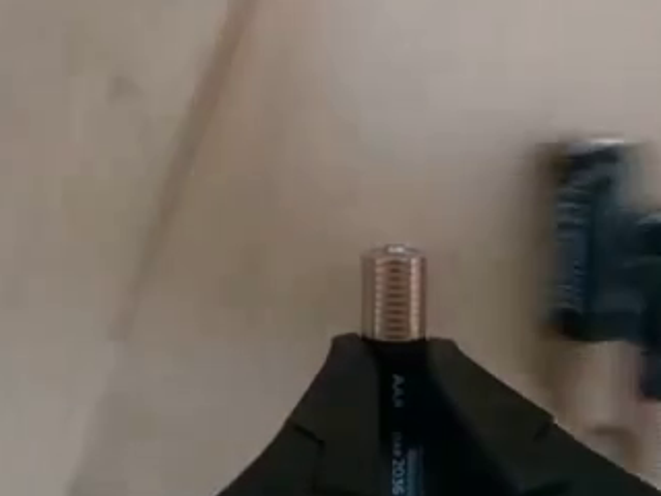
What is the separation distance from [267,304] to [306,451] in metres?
0.05

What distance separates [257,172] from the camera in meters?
0.11

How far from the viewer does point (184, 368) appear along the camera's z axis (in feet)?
0.39

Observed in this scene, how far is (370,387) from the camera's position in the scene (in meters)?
0.09

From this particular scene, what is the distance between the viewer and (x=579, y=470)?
0.07 m

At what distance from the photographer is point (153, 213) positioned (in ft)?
0.37

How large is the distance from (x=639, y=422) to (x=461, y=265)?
1.67 inches

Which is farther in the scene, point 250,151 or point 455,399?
point 250,151

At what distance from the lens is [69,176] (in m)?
0.11

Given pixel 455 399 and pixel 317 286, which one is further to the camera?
pixel 317 286

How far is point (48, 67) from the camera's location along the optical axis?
0.10 meters

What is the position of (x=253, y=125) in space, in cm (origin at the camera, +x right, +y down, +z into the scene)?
(-1.3, -2.0, 11.0)

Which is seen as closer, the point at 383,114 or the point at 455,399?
the point at 455,399

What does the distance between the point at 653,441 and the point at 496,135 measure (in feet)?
0.21

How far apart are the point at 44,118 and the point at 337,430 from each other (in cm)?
7.0

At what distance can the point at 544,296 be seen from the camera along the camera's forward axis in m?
0.12

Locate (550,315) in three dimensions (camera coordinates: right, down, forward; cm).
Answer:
(3.9, 1.2, 11.9)
